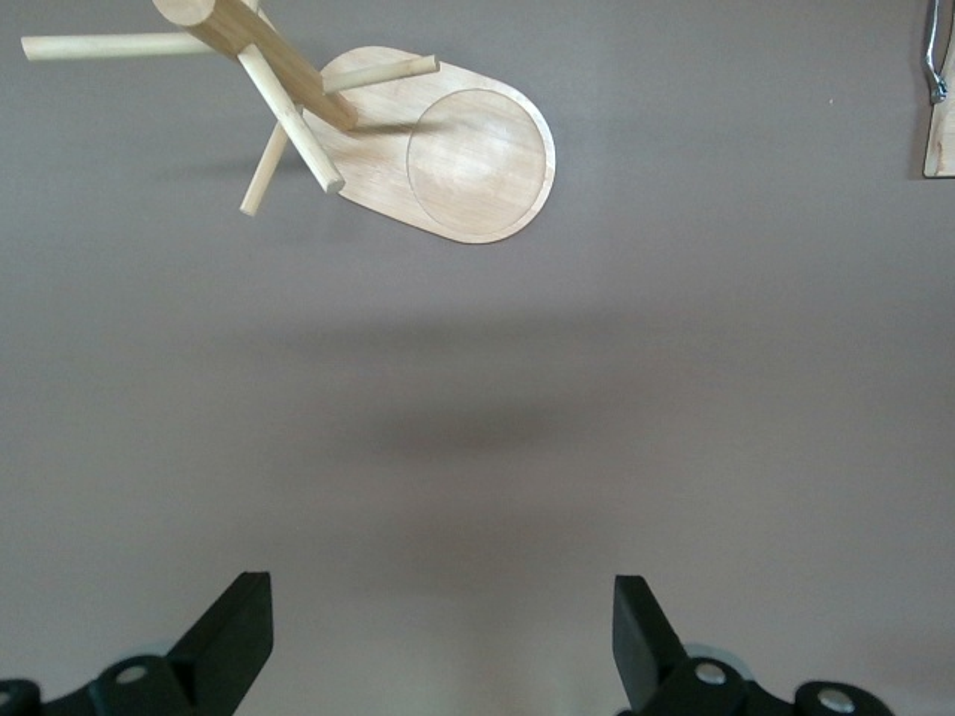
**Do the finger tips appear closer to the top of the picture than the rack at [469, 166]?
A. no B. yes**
A.

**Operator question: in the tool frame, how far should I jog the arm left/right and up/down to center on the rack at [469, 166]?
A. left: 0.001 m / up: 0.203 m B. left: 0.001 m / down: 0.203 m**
A.

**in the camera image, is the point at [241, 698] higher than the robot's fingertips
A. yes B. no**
B.

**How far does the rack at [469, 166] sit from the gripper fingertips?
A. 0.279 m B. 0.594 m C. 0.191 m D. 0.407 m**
D.

